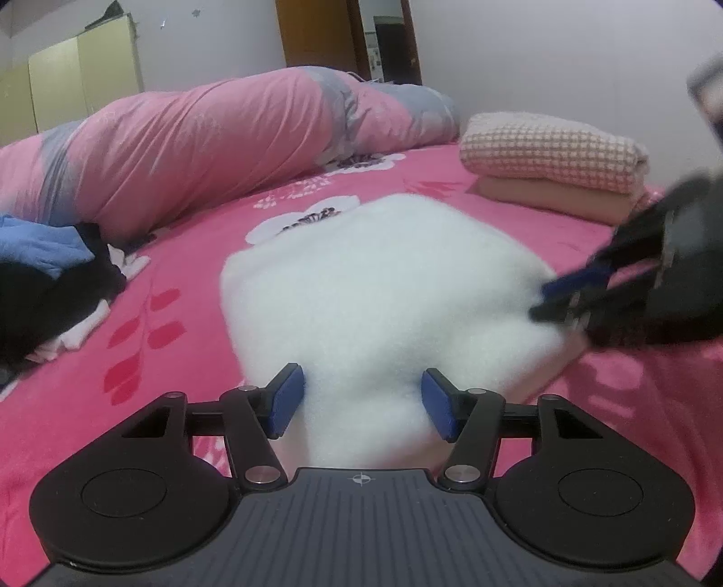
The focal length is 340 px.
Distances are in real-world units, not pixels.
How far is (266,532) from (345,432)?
0.090 m

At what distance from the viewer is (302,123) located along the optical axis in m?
0.638

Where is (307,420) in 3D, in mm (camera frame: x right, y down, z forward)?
(-23, 53, 137)

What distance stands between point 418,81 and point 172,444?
2191mm

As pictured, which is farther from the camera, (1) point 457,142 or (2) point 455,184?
(1) point 457,142

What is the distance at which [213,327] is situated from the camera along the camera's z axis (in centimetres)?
30.6

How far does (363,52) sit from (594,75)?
6.157ft

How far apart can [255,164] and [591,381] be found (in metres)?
0.655

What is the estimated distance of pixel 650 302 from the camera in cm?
10.8

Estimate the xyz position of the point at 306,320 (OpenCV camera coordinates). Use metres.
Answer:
(-0.030, 0.013, 0.180)

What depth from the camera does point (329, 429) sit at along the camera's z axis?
0.440ft

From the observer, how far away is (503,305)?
185mm

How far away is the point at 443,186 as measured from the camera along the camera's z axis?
554 millimetres

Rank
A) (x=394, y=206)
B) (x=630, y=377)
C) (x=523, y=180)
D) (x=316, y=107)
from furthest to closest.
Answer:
(x=316, y=107), (x=523, y=180), (x=394, y=206), (x=630, y=377)

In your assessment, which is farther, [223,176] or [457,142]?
[457,142]

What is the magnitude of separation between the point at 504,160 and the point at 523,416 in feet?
1.422

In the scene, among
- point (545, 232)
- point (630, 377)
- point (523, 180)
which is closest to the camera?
point (630, 377)

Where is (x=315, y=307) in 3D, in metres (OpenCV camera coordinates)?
(-0.026, 0.006, 0.188)

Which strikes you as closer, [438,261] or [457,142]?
[438,261]

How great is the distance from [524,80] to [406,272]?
5.029 ft

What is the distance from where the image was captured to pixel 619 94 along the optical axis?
32.25 inches

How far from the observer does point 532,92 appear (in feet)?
3.846

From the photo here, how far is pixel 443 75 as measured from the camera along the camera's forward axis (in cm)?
156.3
